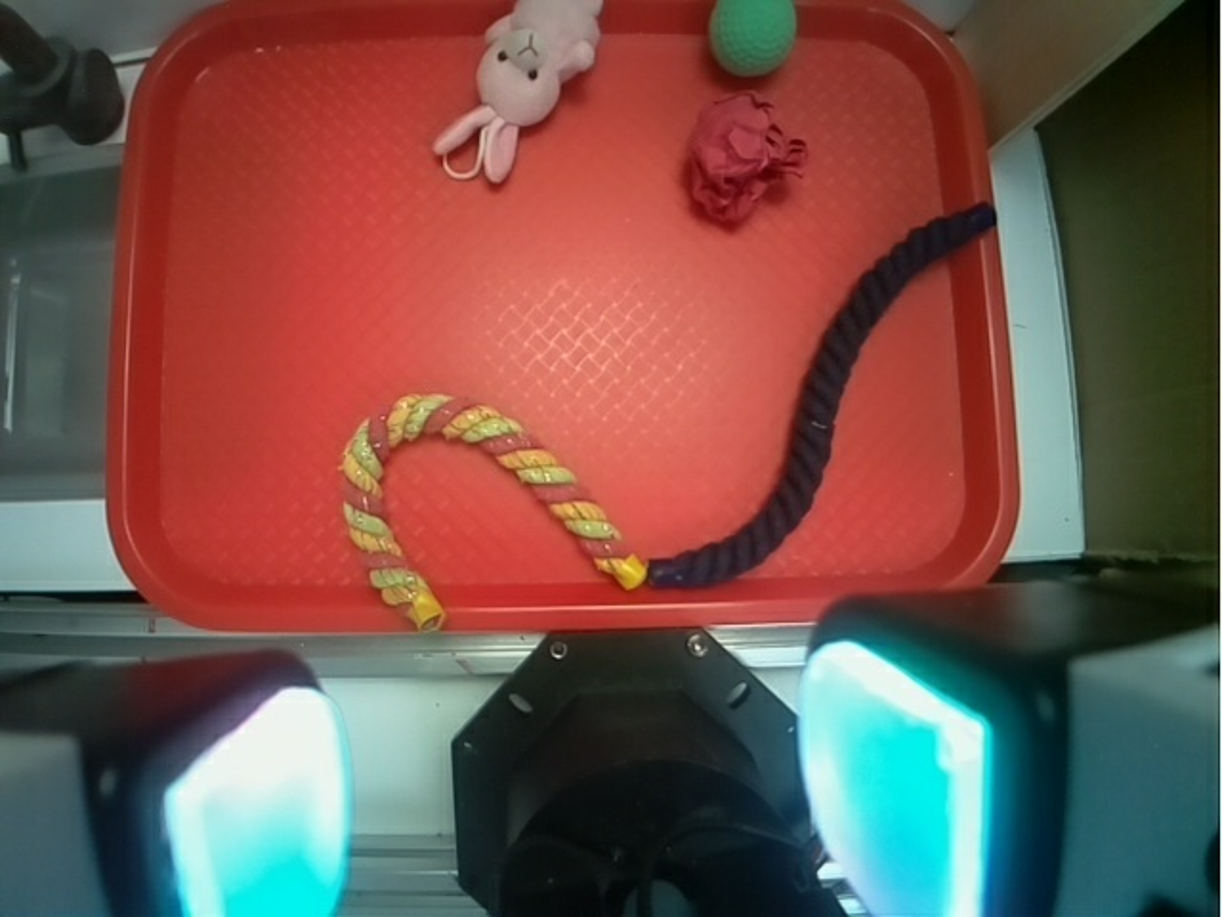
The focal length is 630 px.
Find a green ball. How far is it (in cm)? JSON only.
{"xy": [751, 33], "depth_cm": 26.5}
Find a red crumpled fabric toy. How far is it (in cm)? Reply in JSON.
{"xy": [739, 157], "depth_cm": 24.6}
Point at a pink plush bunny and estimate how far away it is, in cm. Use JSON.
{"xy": [520, 75], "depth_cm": 26.1}
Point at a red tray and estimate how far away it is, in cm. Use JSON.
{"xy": [287, 287], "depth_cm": 27.9}
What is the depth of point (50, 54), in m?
0.249
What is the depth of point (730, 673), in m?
0.262
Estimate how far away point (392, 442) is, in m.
0.269
